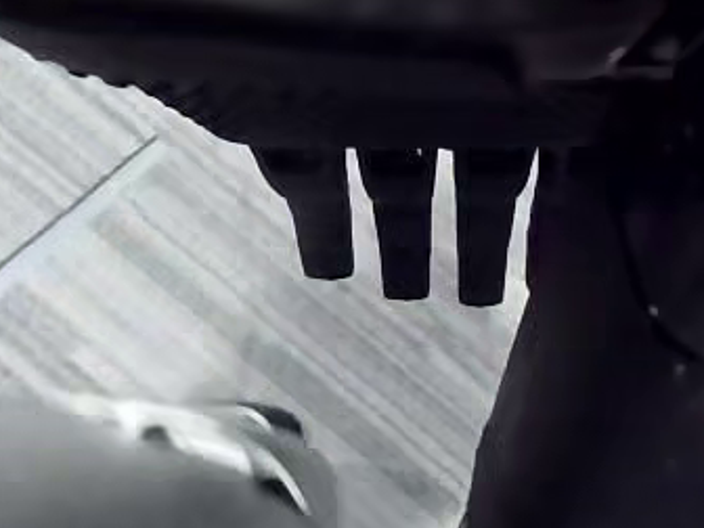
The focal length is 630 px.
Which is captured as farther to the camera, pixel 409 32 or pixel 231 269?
pixel 231 269

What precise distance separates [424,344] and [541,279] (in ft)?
1.676

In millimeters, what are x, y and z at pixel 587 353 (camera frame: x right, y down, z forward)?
(25, 9, 63)

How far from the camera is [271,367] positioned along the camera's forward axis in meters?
0.574

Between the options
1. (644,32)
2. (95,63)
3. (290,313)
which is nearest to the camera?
(644,32)

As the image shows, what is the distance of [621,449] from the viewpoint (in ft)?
0.208

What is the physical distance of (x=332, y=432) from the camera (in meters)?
0.549

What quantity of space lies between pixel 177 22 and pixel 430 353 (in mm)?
526

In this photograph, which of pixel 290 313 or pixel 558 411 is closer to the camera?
pixel 558 411

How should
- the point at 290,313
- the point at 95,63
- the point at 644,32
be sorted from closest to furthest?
1. the point at 644,32
2. the point at 95,63
3. the point at 290,313

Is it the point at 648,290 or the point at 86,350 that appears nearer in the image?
the point at 648,290

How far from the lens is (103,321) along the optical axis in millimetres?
600

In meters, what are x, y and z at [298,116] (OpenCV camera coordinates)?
(-0.005, -0.016, 0.075)

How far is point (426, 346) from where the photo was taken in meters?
0.571

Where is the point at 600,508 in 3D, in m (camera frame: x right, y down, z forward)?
(0.028, 0.028, 0.067)

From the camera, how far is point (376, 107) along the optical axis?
0.225 feet

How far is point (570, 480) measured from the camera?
0.069 metres

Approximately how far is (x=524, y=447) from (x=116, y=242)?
1.951 feet

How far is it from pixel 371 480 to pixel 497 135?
1.649ft

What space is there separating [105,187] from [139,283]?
97mm

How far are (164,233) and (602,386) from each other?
0.595 m

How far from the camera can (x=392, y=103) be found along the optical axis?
6.6 centimetres

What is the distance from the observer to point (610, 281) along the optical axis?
59 mm
